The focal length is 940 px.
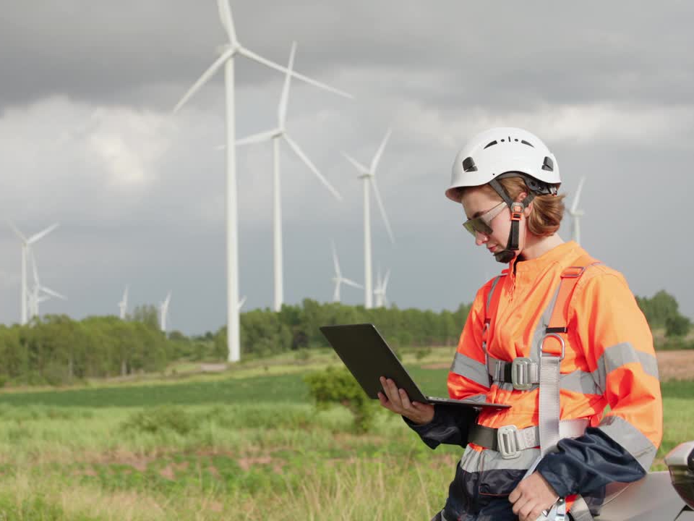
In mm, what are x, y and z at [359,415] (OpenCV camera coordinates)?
(332, 4091, 24836)

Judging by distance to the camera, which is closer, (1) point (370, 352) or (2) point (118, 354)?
(1) point (370, 352)

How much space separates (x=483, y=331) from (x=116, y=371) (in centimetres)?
7402

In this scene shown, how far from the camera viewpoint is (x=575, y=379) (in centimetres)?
272

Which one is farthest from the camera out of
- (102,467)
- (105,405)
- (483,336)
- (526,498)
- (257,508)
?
(105,405)

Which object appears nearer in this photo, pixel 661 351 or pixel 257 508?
pixel 257 508

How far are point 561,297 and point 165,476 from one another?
48.8 ft

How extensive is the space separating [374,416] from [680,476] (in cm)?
2353

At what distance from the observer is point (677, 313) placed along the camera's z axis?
194 ft

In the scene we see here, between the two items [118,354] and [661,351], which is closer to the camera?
[661,351]

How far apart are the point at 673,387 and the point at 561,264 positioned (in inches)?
1565

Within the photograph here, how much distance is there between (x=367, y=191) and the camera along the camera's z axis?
67.3m

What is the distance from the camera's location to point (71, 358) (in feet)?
228

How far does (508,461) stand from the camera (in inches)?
110

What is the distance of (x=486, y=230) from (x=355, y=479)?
723 centimetres

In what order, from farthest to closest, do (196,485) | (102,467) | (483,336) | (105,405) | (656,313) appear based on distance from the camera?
(656,313) > (105,405) > (102,467) > (196,485) > (483,336)

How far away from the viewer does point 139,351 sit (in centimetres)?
7568

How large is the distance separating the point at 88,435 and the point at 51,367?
4683cm

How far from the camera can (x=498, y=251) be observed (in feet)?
9.58

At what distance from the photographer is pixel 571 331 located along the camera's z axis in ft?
8.96

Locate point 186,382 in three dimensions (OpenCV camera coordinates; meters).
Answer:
(-10.64, 8.10, 62.22)

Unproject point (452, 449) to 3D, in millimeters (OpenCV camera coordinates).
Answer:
(2100, 3738, 18750)

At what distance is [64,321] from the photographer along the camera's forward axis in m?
74.3
